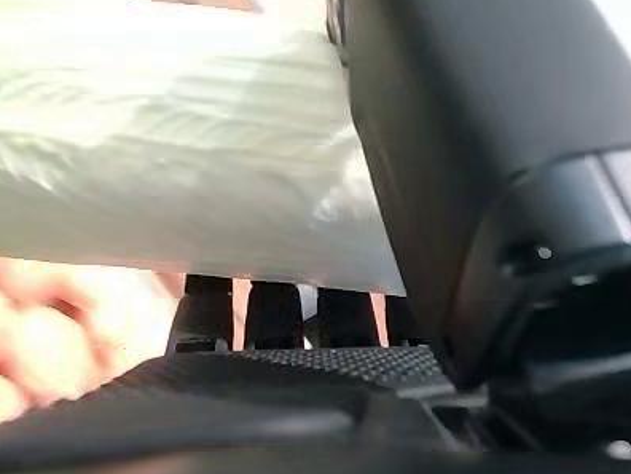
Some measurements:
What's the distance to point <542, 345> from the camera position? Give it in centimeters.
6 cm.

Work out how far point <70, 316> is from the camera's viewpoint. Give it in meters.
0.48 m.

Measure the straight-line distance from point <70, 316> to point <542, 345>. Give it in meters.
0.49 m.

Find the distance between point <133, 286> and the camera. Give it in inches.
20 in.

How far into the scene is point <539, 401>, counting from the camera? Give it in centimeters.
6 cm.

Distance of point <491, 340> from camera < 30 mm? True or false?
False.

